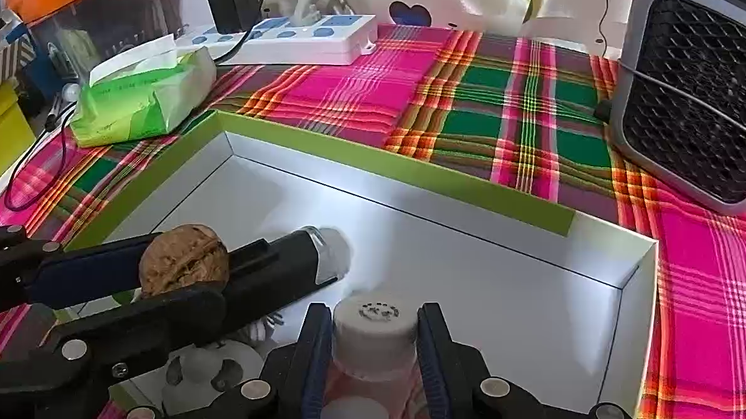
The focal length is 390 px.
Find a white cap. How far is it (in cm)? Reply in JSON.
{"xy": [373, 325], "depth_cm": 11.0}
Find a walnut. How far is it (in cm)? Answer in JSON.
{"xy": [186, 255], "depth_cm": 10.7}
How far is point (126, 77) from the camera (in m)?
0.270
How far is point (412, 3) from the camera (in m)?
0.362
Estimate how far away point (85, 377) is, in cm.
6.4
